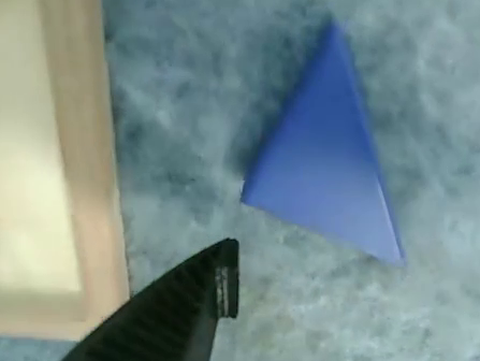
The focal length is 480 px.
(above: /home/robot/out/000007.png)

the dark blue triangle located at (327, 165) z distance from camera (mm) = 109
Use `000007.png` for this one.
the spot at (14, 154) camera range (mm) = 122
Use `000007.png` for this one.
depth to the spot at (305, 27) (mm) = 102
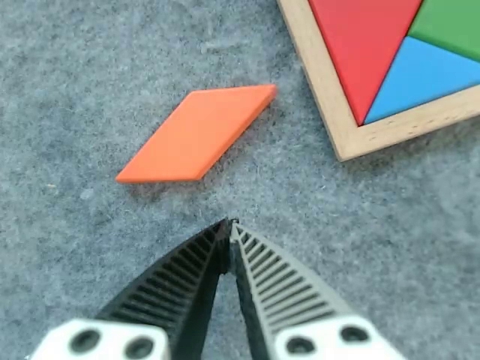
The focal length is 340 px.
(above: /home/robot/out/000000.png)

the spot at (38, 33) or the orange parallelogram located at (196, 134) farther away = spot at (38, 33)
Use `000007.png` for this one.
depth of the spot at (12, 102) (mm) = 114
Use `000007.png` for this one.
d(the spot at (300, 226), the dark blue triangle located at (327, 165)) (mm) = 27
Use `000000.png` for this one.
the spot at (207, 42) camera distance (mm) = 143
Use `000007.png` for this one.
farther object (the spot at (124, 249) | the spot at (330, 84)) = spot at (124, 249)
